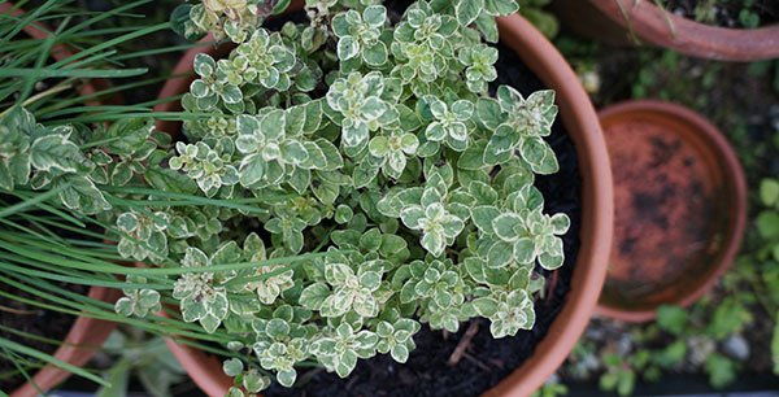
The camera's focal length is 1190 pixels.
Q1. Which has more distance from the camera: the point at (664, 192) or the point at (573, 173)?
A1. Of the point at (573, 173) and the point at (664, 192), the one with the larger depth is the point at (664, 192).

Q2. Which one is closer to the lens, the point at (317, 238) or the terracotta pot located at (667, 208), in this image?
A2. The point at (317, 238) and the terracotta pot located at (667, 208) differ in depth, and the closer of them is the point at (317, 238).

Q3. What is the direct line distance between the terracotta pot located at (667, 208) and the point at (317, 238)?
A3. The straight-line distance between the terracotta pot located at (667, 208) and the point at (317, 238) is 26.0 centimetres.

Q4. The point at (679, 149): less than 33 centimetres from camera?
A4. No.

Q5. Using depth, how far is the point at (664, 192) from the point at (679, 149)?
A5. The straight-line distance between the point at (664, 192) and the point at (679, 149) is 2.8 centimetres.

